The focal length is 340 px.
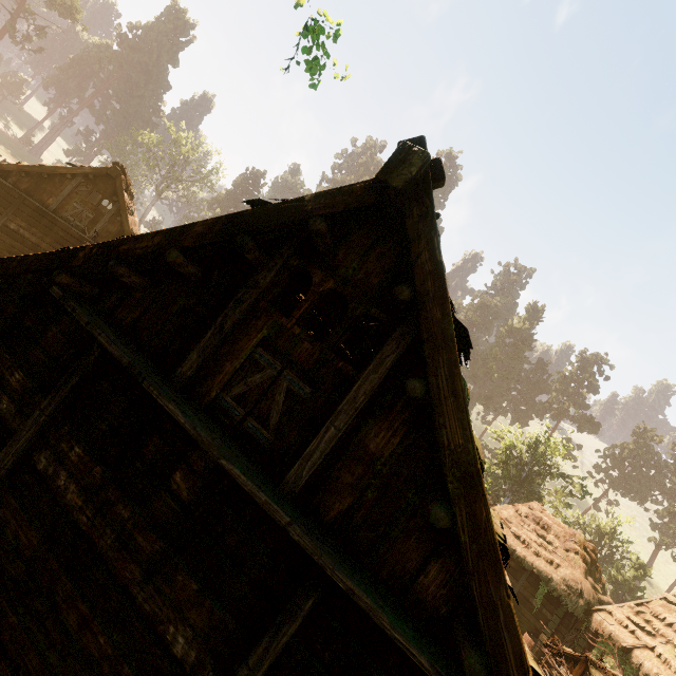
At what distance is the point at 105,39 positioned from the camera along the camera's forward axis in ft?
222

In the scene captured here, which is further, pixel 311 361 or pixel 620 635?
pixel 620 635

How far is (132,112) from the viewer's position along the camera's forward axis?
69812 mm

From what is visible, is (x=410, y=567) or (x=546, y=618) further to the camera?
(x=546, y=618)

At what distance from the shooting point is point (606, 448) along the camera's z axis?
2229 inches

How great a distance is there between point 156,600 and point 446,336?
4.25 meters

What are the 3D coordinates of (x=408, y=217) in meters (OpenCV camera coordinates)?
(0.81, -1.40, 3.92)

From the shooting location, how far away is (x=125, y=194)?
19.5 metres

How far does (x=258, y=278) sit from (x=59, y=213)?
68.0ft

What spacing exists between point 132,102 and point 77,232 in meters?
69.8

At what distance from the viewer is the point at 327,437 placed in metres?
3.96

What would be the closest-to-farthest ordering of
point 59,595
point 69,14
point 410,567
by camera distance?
point 410,567 → point 59,595 → point 69,14

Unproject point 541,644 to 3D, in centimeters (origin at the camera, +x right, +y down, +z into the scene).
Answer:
(1019, 1538, 1694)

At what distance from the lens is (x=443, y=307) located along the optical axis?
363 cm

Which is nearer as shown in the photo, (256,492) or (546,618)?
(256,492)

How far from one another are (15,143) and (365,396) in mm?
90143

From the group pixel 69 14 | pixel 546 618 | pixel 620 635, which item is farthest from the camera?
pixel 69 14

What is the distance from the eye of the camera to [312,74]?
639cm

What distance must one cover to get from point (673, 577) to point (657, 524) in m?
51.9

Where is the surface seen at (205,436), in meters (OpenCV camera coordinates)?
(-1.52, 1.13, 3.88)

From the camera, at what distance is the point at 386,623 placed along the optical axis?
3.09 meters

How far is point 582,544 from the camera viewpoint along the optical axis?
1922cm

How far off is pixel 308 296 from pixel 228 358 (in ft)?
4.55
